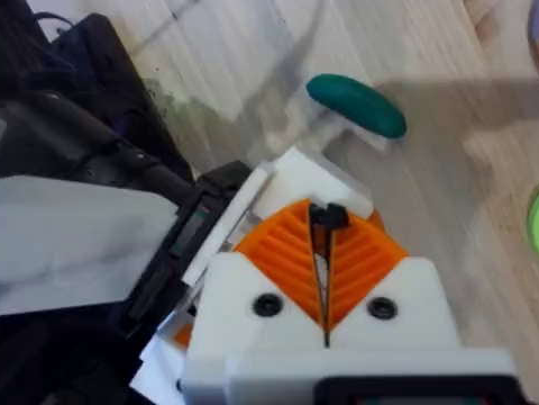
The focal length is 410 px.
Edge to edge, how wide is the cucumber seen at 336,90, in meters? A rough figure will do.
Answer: 0.03
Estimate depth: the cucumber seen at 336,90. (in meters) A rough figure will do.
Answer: 0.34
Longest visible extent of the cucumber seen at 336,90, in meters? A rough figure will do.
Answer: 0.09
